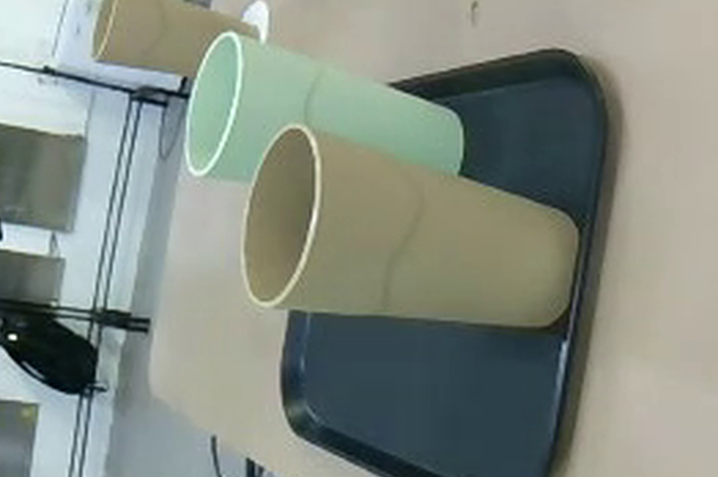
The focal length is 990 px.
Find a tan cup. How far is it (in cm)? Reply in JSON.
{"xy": [354, 228], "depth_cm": 42.7}
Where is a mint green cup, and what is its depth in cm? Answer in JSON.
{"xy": [258, 86], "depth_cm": 52.9}
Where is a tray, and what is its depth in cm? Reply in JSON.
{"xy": [439, 407], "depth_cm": 60.5}
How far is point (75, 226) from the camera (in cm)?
412.4
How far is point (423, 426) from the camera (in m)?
0.619
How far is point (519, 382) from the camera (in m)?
0.541
